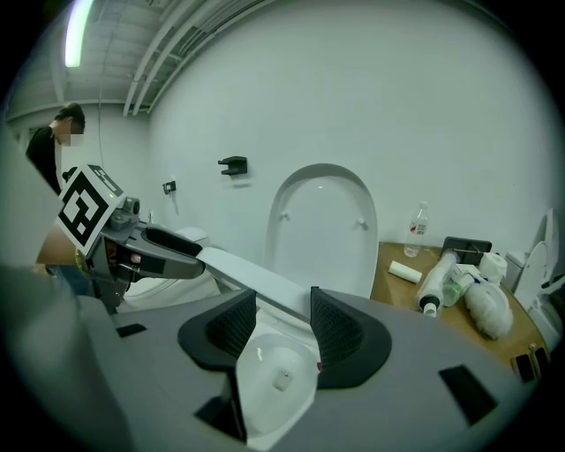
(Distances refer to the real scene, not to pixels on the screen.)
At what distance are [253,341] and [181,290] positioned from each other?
27.93 inches

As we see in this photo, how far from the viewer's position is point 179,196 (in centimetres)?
124.2

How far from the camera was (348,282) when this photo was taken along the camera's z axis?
0.380 meters

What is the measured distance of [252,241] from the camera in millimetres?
921

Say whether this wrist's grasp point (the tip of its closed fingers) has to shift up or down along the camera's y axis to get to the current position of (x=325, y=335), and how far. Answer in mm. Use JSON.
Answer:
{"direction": "down", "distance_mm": 29}

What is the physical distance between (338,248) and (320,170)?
0.247 m

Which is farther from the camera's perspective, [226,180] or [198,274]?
[226,180]

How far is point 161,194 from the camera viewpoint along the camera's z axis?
146.9 cm

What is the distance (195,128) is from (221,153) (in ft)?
1.490

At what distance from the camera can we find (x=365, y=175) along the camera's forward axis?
1.684 feet

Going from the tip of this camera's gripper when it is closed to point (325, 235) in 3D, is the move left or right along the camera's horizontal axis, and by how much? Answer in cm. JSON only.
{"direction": "right", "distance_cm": 14.2}

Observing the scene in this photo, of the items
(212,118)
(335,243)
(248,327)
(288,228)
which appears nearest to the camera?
(248,327)

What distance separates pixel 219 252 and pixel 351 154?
63.3 cm

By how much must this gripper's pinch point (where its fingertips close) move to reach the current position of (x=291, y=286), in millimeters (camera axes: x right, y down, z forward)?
(15, 2, 8)

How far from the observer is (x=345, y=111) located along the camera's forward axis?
0.457 meters

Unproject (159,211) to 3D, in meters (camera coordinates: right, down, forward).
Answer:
(-1.958, -0.220, 1.661)

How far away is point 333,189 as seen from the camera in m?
0.385

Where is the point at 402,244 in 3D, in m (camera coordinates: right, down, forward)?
(0.563, 0.089, 0.501)

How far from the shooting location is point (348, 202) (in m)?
0.367

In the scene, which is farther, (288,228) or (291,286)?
(288,228)

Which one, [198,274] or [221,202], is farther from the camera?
[221,202]

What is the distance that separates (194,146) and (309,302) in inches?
53.82

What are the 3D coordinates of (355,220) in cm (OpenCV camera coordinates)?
(21.1, -1.5, 35.9)

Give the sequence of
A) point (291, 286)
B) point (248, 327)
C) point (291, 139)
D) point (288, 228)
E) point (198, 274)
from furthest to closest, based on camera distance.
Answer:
1. point (291, 139)
2. point (288, 228)
3. point (198, 274)
4. point (291, 286)
5. point (248, 327)

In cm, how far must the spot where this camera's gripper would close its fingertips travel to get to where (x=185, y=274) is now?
11.6

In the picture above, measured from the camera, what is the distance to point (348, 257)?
0.377 metres

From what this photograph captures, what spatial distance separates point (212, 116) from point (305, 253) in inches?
45.25
